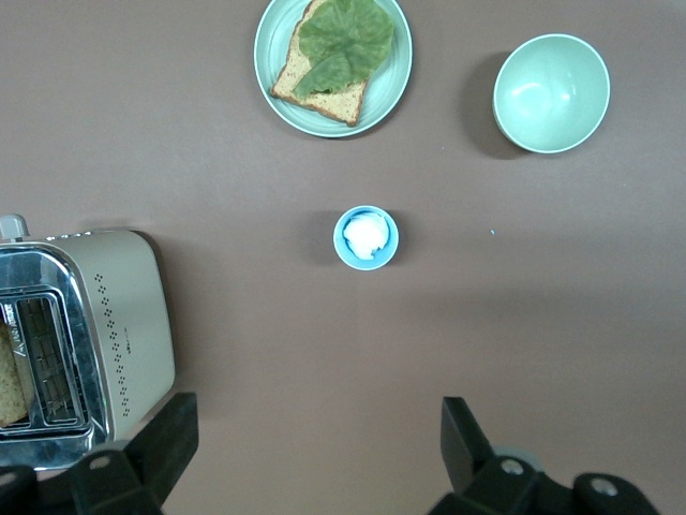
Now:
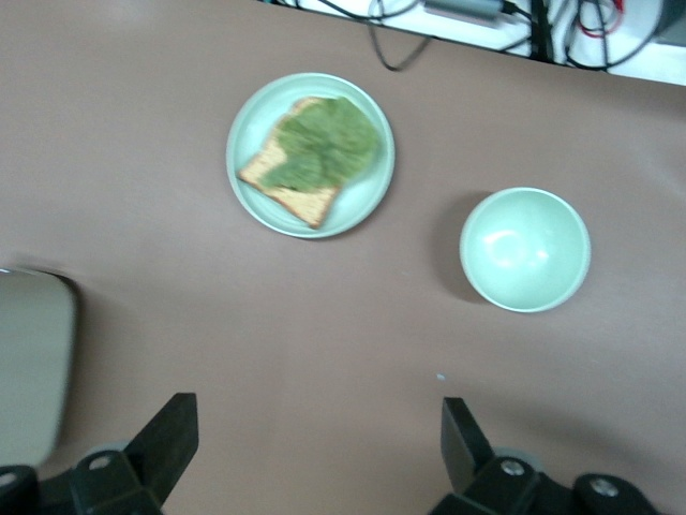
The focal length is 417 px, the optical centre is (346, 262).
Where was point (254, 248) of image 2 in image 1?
[301, 158]
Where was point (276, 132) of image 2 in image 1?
[295, 41]
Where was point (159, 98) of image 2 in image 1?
[169, 35]
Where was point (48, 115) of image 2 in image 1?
[68, 80]
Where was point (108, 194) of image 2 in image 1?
[151, 143]
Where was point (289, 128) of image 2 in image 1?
[308, 33]
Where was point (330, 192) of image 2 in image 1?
[361, 87]
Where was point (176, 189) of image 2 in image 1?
[213, 122]
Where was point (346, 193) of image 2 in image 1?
[375, 84]
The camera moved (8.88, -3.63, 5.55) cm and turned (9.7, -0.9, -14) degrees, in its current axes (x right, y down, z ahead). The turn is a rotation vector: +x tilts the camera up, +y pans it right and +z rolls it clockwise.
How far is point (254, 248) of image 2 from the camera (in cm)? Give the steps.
Match in image 1: (301, 158)
Lens distortion: small
Without the rotation = (301, 158) rotated by (-9.7, 0.9, 14) degrees = (326, 223)
Shift in x = 326 − 254 = 72 px
Pixels from centre = 326 − 346 = -20 px
Depth = (focal length × move right − pixels from centre × move ahead) ÷ shift = (417 × 8.88 − (-20) × 5.55) ÷ 72 = (3702.96 − (-111)) ÷ 72 = 3813.96 ÷ 72 = 53.0 cm
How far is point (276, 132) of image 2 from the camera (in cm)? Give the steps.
Match in image 1: (295, 41)
Lens distortion: small
Without the rotation = (295, 41) rotated by (-9.7, 0.9, 14) degrees = (348, 120)
Shift in x = 348 − 276 = 72 px
Pixels from centre = 348 − 346 = 2 px
Depth = (focal length × move right − pixels from centre × move ahead) ÷ shift = (417 × 8.88 − 2 × 5.55) ÷ 72 = (3702.96 − 11.1) ÷ 72 = 3691.86 ÷ 72 = 51.3 cm
